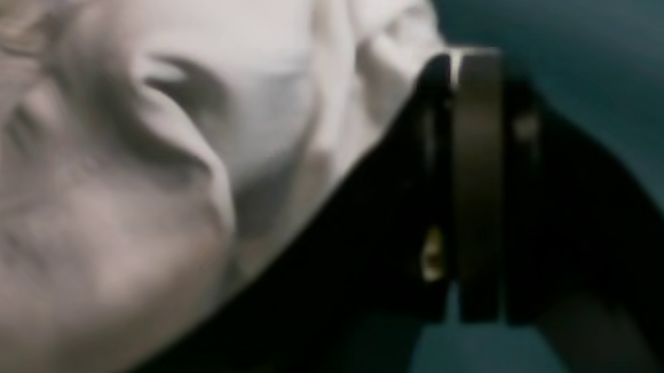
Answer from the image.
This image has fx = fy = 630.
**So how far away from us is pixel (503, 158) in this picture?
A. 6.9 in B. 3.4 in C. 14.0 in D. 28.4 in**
B. 3.4 in

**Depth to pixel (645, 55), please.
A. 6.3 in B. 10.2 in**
A. 6.3 in

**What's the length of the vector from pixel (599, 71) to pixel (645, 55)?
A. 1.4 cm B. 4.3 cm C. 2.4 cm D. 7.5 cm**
A. 1.4 cm

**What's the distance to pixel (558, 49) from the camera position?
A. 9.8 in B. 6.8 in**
B. 6.8 in

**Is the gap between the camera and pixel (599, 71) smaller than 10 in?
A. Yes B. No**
A. Yes

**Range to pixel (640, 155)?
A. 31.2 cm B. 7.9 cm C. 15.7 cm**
C. 15.7 cm

